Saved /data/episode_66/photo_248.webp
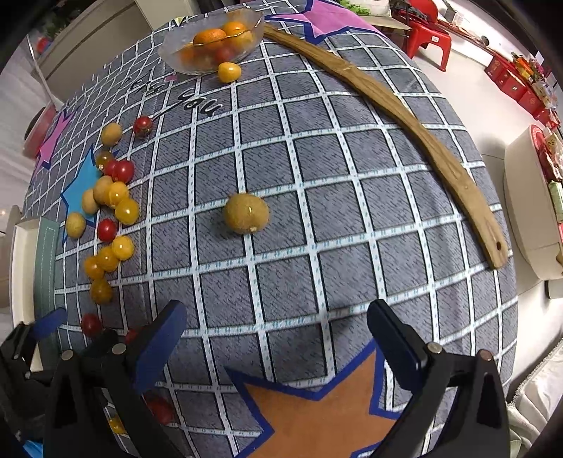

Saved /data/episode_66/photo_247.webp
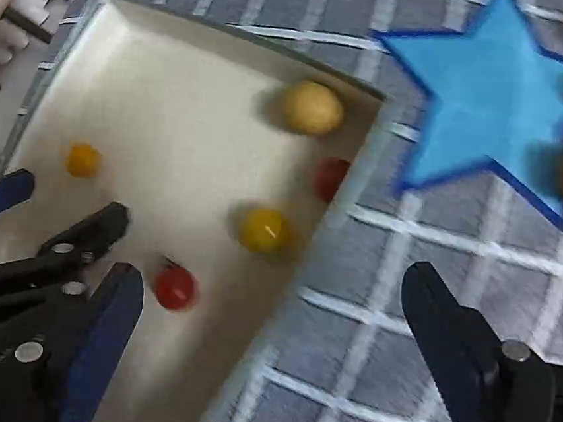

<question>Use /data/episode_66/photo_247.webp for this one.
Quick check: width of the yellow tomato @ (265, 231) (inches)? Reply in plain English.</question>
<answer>Around 1.0 in across.</answer>
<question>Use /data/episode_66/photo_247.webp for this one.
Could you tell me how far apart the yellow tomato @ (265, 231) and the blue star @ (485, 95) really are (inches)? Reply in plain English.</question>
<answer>roughly 4.8 in</answer>
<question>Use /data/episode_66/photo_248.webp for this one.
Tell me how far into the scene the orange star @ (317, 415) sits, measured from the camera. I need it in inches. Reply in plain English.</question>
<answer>Its depth is about 4.3 in.</answer>
